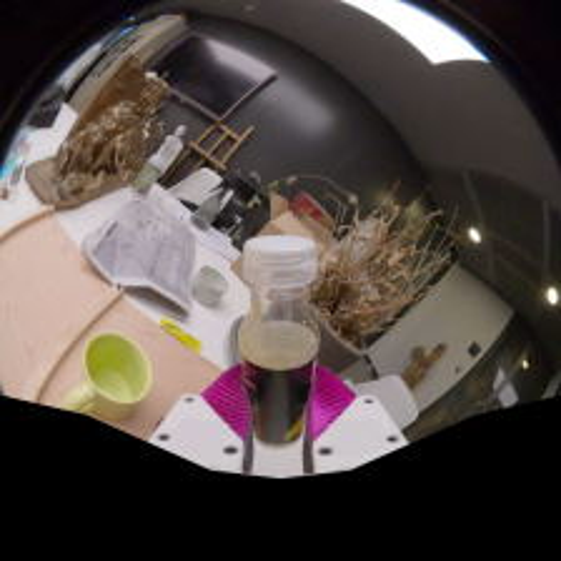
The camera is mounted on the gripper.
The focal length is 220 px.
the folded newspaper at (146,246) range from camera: 0.4 m
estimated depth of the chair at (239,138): 1.9 m
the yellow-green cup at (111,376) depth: 0.2 m
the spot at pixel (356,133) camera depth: 2.0 m
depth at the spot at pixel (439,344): 2.6 m
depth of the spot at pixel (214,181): 1.5 m
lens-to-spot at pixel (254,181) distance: 1.8 m
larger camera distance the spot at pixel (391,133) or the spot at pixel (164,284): The spot at pixel (391,133)
